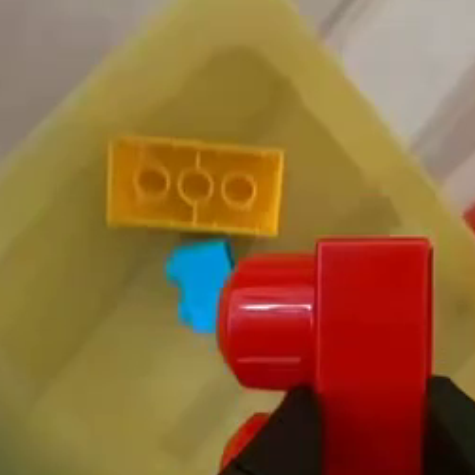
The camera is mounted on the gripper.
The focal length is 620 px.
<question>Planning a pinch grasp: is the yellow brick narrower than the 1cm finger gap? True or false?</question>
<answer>false</answer>
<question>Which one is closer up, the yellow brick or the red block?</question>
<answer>red block</answer>
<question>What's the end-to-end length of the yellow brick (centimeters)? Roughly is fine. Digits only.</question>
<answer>7</answer>
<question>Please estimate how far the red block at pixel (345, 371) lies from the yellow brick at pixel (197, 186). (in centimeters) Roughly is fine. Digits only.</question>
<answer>15</answer>
